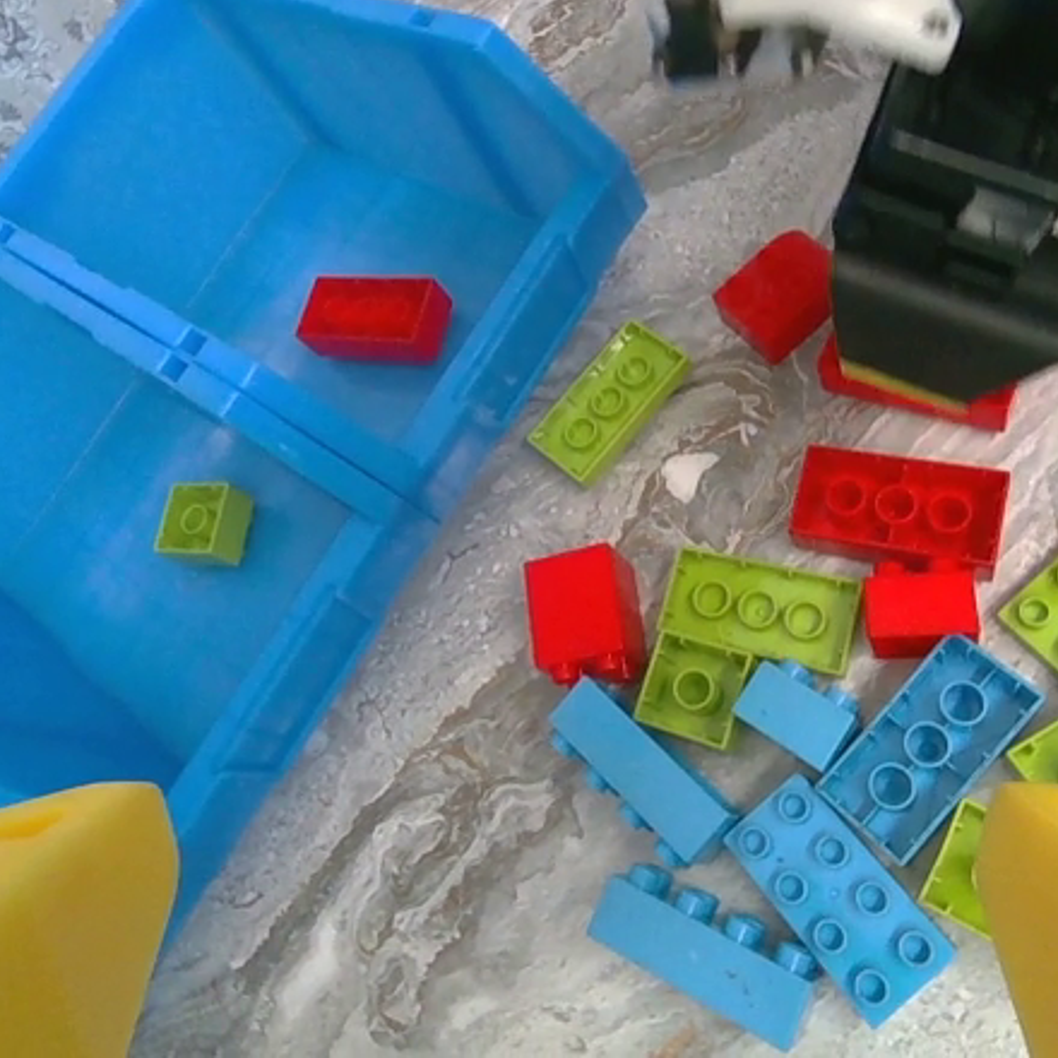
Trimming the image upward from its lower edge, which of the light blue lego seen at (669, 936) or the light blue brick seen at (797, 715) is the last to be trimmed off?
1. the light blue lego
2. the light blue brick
2
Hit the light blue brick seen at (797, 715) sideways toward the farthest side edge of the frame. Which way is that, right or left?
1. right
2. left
2
